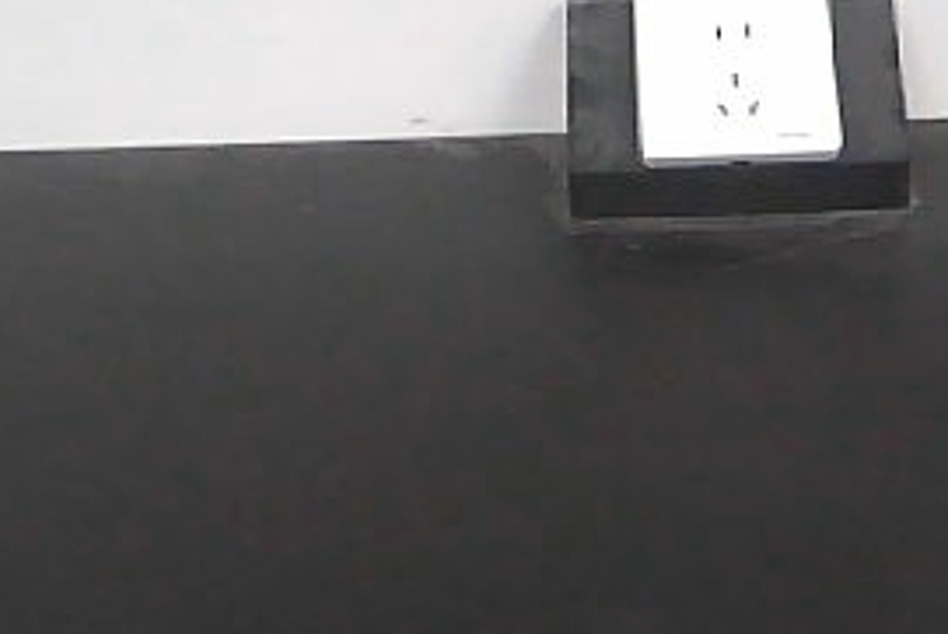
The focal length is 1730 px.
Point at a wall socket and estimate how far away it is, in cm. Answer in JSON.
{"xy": [736, 61], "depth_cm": 74.4}
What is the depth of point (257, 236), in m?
0.735
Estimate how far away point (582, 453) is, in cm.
60.5
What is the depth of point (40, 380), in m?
0.650
